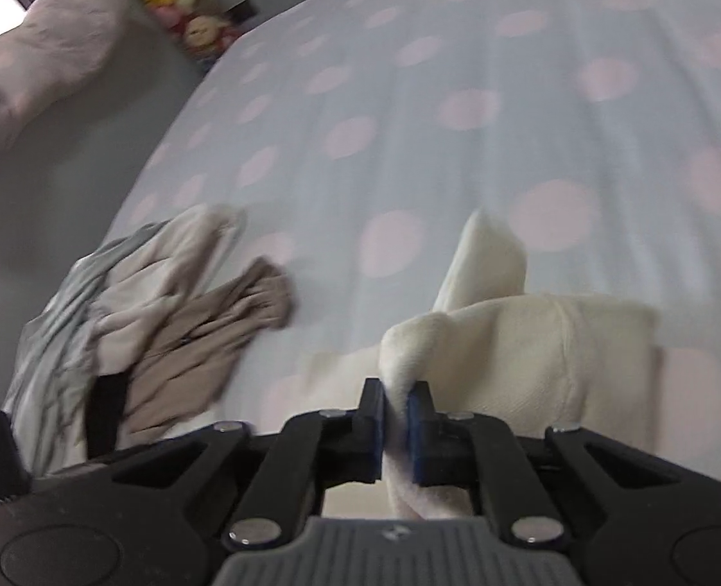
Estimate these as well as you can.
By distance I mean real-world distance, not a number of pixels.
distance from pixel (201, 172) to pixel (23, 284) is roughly 1016 mm
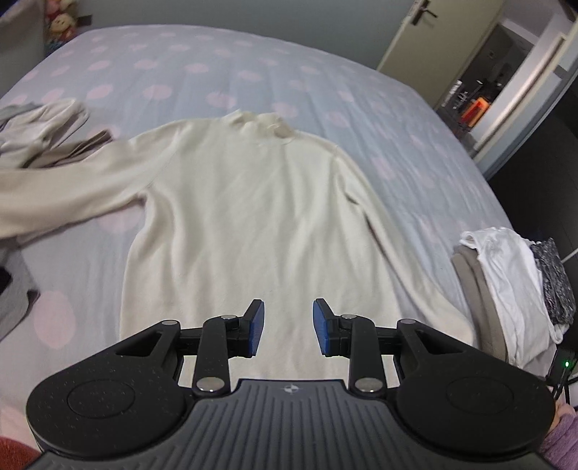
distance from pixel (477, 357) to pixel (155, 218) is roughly 362 mm
